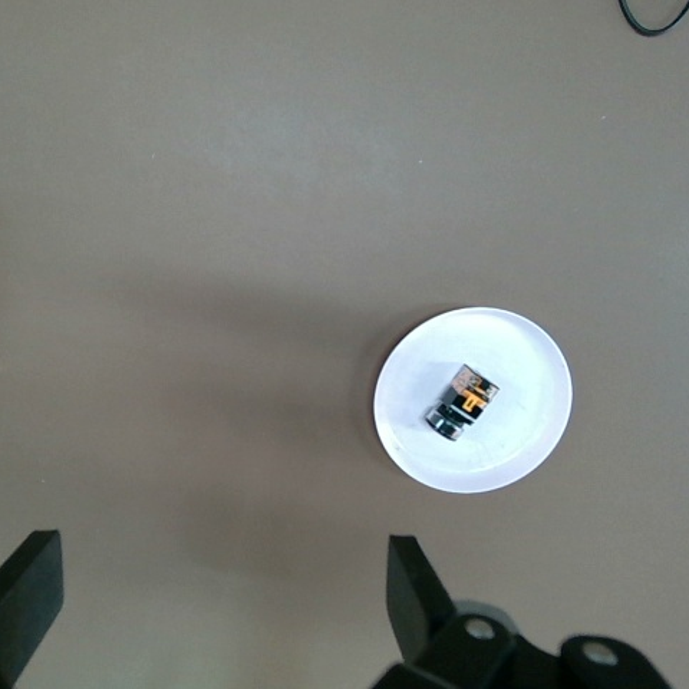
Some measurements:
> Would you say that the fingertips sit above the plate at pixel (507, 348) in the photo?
No.
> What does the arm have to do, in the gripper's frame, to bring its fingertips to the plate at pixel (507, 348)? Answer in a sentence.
The hand-frame displacement from the fingertips to the plate at pixel (507, 348) is 24.4 centimetres right, 1.6 centimetres up and 36.6 centimetres forward.
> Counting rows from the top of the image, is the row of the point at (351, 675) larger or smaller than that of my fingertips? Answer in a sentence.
The row number is larger for the point at (351, 675).
